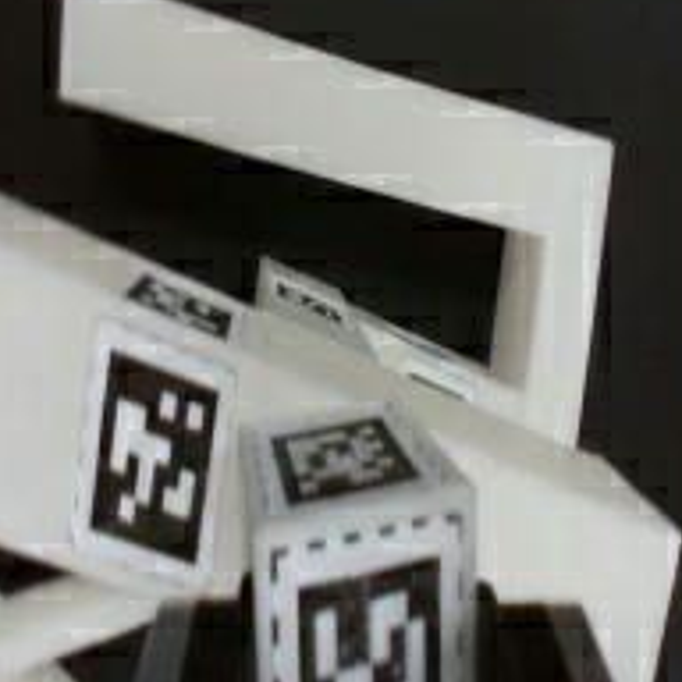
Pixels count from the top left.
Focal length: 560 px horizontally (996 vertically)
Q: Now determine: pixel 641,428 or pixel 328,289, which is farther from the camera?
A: pixel 641,428
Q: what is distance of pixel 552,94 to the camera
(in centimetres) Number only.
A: 20.8
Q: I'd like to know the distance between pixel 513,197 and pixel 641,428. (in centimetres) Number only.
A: 9.3
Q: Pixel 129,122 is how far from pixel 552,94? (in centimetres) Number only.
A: 15.0
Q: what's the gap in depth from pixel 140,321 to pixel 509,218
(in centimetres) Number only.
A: 8.1
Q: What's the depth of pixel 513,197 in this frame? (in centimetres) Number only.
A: 18.1
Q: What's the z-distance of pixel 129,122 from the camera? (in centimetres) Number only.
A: 18.8
